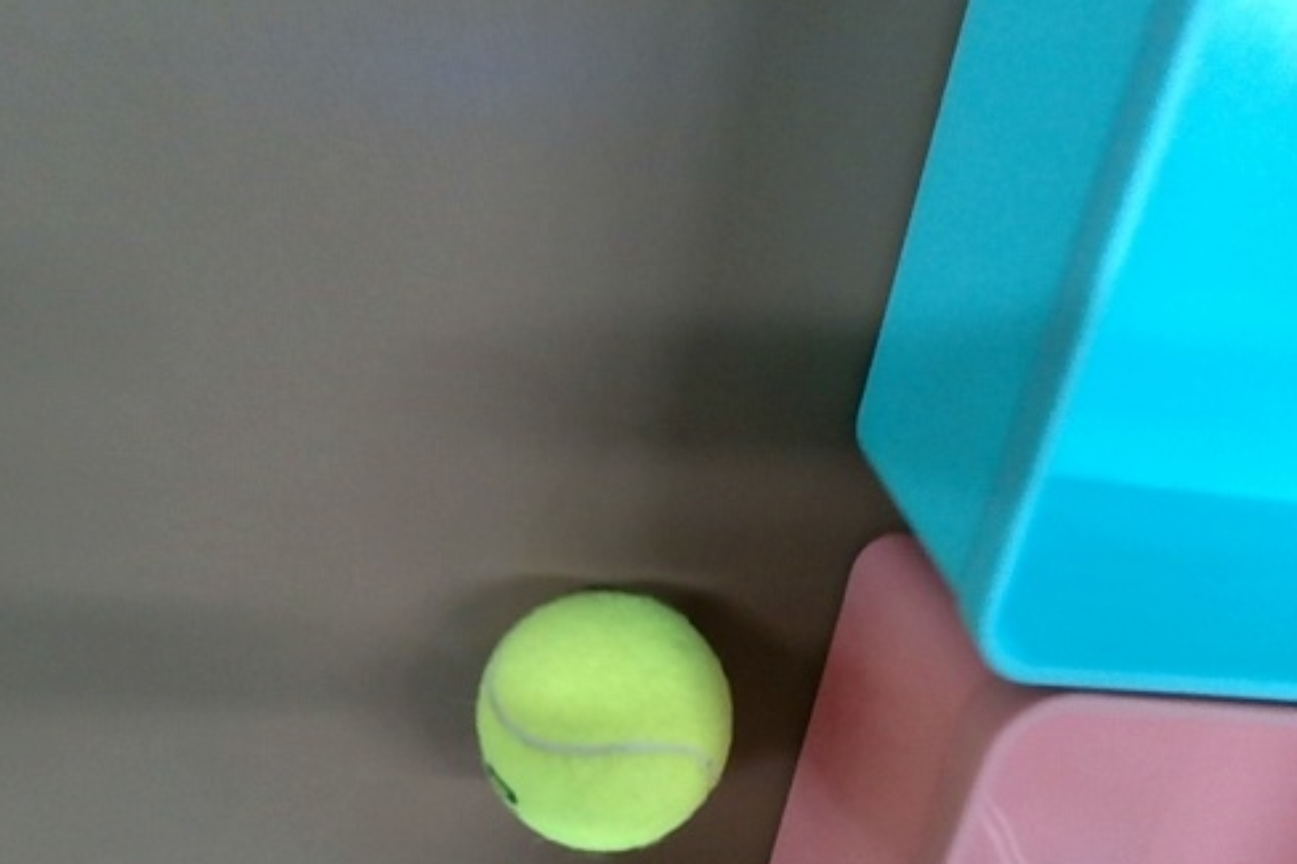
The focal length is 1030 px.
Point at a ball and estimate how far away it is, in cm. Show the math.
Position in the image: (601, 721)
Edge pixels: (605, 591), (605, 852)
Size in the image = 852 - 591 = 261 px
Physical size ≈ 6.6 cm
Distance from the camera = focal length * physical size / size in the image = 1030 * 6.6 / 261 = 26.0 cm
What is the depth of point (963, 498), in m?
0.202
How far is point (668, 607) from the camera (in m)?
0.295
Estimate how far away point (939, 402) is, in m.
0.219
